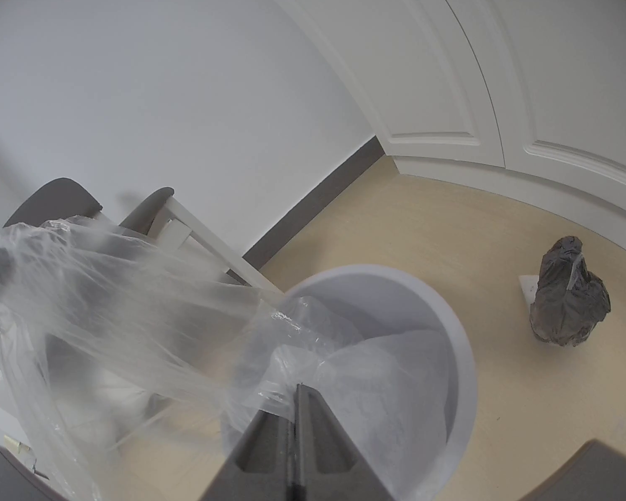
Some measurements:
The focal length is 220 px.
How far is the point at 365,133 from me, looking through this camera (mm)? About 850 mm.
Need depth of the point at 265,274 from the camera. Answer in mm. About 825 mm.
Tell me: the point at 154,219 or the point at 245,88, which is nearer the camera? The point at 154,219.
